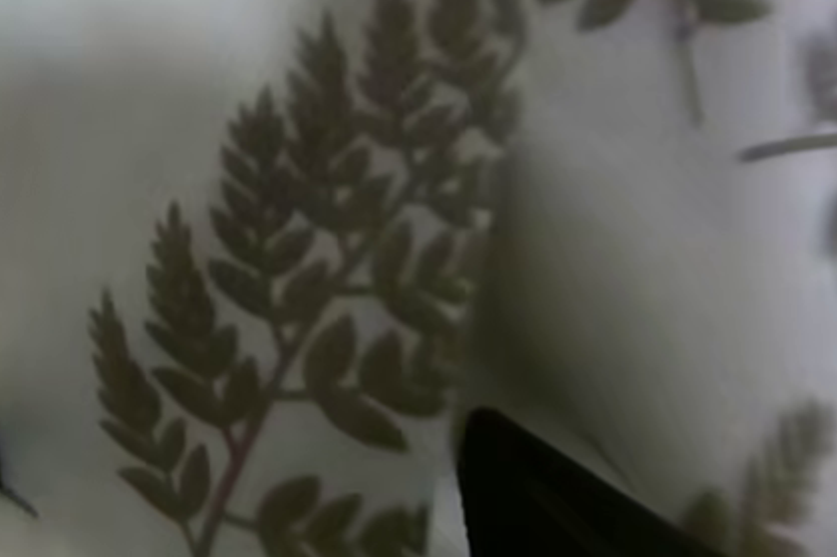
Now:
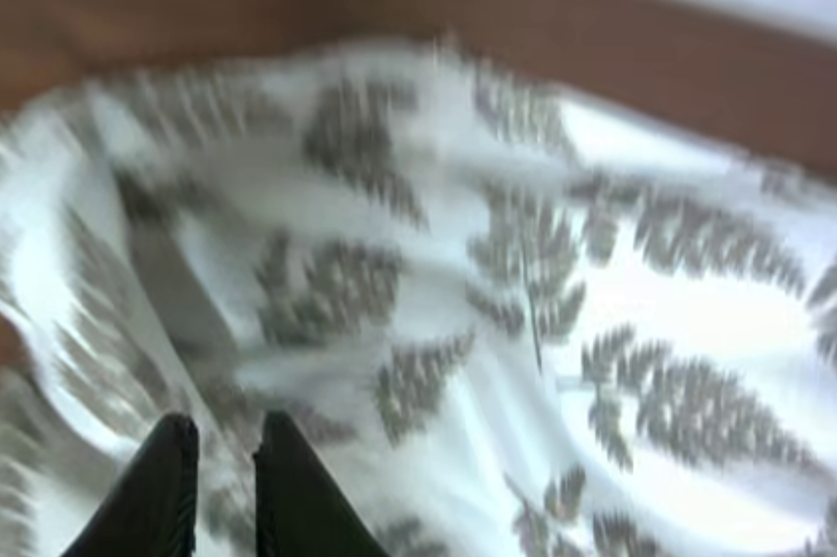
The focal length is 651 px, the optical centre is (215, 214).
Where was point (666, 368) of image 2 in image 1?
out of view
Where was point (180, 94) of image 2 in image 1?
out of view
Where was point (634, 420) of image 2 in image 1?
out of view
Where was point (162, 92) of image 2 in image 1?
out of view
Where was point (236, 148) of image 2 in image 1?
out of view
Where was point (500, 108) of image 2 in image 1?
out of view
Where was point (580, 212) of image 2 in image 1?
out of view
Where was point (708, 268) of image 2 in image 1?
out of view
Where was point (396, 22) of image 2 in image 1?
out of view
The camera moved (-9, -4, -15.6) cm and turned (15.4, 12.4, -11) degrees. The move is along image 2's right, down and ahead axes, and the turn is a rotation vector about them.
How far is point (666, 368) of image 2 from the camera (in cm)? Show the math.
Same point in image 1: out of view, so can't triangulate
Depth by eye ≈ 25.7 cm
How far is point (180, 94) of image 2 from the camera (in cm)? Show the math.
Same point in image 1: out of view, so can't triangulate
Depth by eye ≈ 27.8 cm
